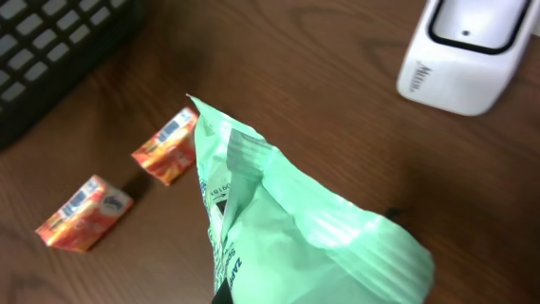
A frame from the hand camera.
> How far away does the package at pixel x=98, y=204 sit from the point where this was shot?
That's 29.6 cm.
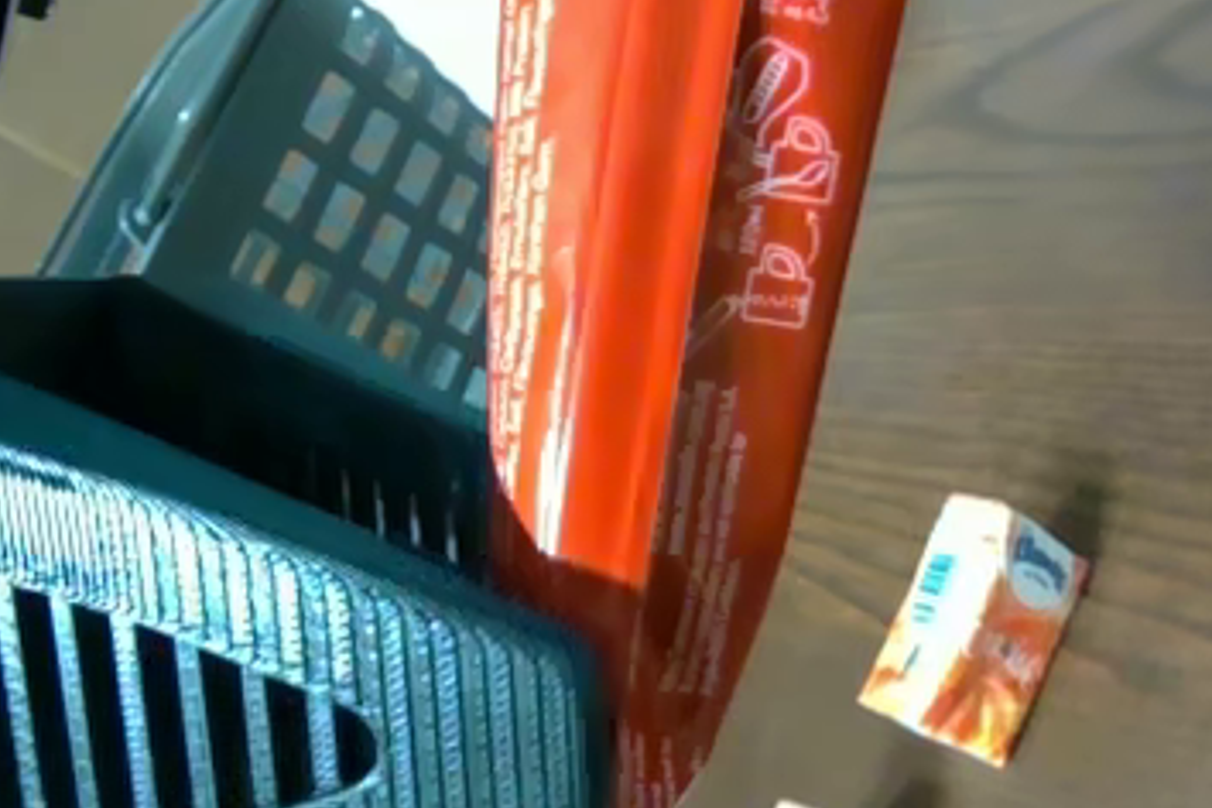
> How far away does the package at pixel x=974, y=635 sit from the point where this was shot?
That's 33.5 cm.
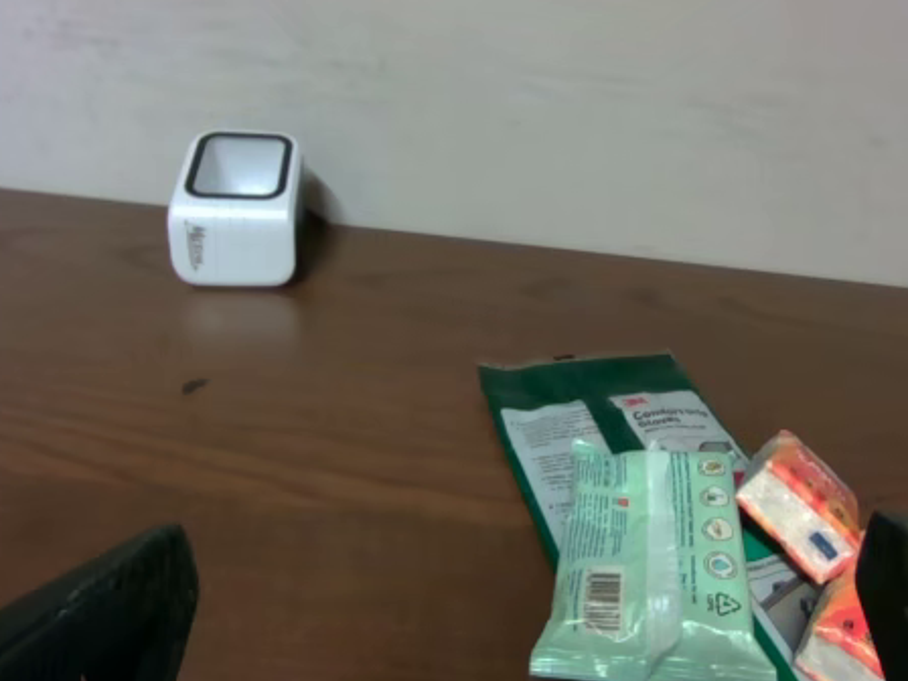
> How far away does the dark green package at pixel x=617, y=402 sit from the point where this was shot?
That's 39.7 cm.
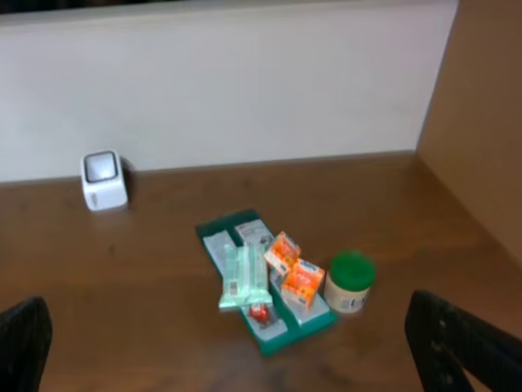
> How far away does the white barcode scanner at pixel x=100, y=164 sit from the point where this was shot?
That's 80.4 cm.
